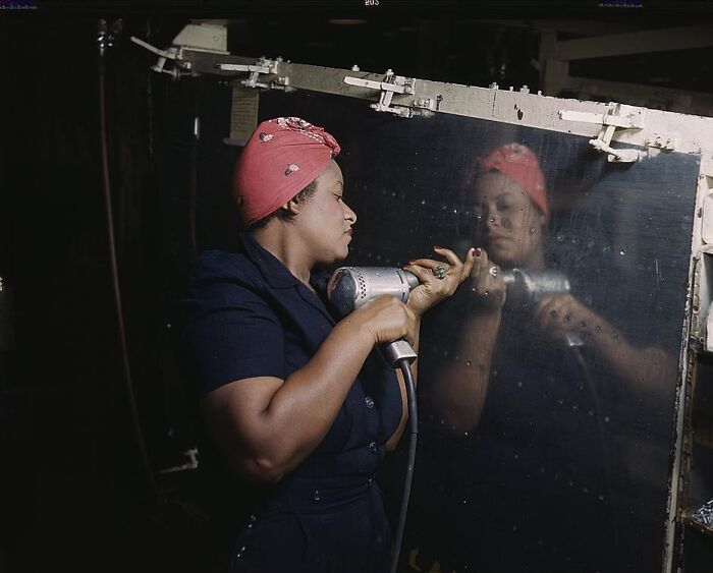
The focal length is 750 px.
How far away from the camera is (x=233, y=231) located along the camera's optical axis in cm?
258

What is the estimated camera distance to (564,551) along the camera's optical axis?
65.2 inches

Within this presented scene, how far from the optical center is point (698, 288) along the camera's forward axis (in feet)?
4.61

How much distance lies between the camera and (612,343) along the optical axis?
1.53 meters

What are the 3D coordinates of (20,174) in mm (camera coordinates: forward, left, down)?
(3584, 1610, -537)

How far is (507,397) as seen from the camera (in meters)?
1.75

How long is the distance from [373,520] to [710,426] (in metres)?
0.83

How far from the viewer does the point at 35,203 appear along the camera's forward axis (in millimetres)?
3654

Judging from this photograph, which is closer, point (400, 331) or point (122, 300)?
point (400, 331)

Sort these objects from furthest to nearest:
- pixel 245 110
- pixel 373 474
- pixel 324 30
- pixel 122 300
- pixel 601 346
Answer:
pixel 324 30
pixel 122 300
pixel 245 110
pixel 373 474
pixel 601 346

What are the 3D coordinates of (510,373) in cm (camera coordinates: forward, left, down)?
(174, -36, 20)

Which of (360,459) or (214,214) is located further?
(214,214)

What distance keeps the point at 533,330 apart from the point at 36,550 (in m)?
2.34

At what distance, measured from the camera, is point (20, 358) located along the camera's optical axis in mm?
3783

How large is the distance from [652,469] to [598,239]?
475 mm

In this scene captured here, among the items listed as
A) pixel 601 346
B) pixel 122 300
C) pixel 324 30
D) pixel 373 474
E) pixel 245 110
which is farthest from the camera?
pixel 324 30

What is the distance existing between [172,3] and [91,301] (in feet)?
7.56

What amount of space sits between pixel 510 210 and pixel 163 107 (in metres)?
2.02

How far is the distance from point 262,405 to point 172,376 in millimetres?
1902

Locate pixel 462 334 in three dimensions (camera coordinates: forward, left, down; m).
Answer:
(1.85, -0.26, 0.12)

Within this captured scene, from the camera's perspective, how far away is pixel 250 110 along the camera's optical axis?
2410 mm

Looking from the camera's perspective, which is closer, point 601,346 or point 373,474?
point 601,346

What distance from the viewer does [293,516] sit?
5.70ft
